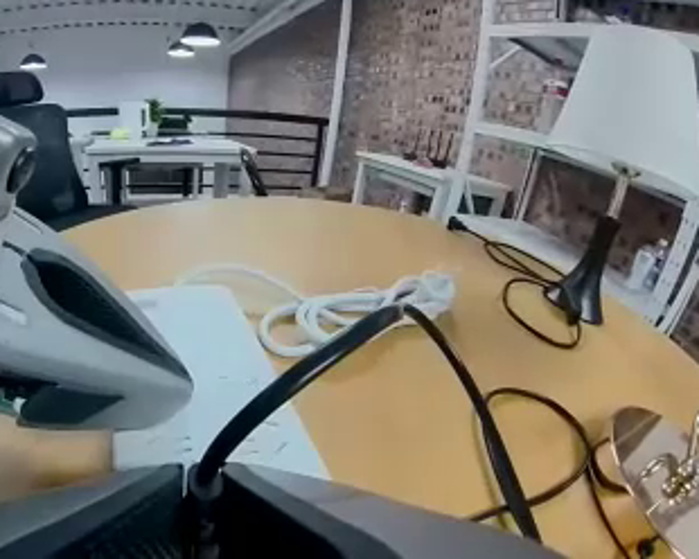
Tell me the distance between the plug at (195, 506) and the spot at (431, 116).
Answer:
2.83 metres
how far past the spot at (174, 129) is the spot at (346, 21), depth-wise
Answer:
0.89 metres
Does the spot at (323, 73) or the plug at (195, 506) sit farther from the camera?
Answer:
the spot at (323, 73)
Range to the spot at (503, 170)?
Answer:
2.14 metres
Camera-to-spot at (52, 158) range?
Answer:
1.07 metres
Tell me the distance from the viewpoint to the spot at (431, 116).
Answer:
2.53 metres
